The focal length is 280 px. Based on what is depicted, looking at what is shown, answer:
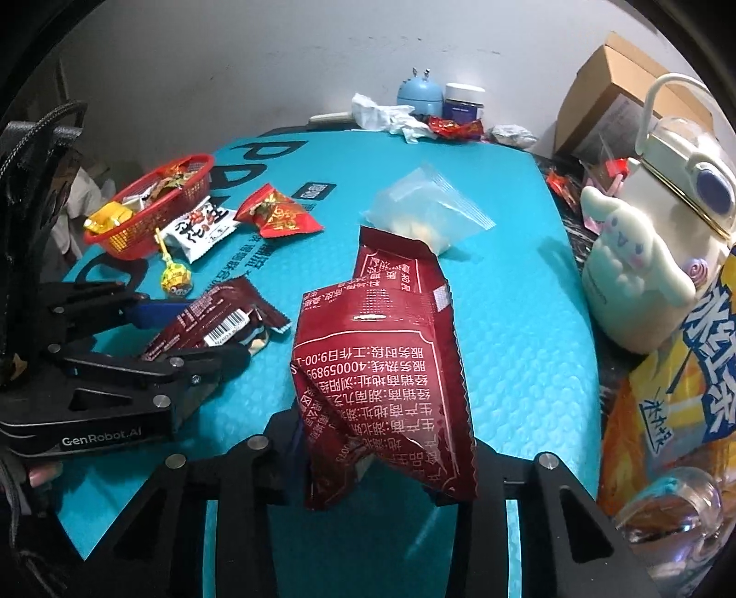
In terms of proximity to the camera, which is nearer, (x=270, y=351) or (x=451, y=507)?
(x=451, y=507)

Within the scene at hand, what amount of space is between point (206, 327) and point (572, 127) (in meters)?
0.505

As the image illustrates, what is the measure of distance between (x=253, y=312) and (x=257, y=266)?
0.070 meters

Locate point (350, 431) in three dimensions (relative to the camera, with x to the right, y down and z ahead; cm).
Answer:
(-0.4, 3.5, 7.9)

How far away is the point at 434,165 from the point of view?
30.2 centimetres

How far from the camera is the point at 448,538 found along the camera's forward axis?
0.283 feet

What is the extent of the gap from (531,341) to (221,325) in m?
0.173

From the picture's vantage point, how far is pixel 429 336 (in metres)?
0.083

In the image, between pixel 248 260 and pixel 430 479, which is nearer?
pixel 430 479

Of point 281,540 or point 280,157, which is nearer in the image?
point 281,540

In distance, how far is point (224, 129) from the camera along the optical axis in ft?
2.017

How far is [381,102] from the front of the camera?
0.453m

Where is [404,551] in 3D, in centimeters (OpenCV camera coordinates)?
(1.7, 9.7, 8.5)

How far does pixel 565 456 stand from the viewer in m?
0.095

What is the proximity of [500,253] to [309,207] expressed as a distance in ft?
0.577

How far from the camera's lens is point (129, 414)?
66mm

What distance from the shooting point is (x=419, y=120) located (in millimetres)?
368

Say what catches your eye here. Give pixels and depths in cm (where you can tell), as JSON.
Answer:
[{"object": "yellow drink bag", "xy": [681, 391]}, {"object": "cream kettle", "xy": [675, 184]}, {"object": "dark red snack bag", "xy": [385, 368], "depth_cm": 7.6}]
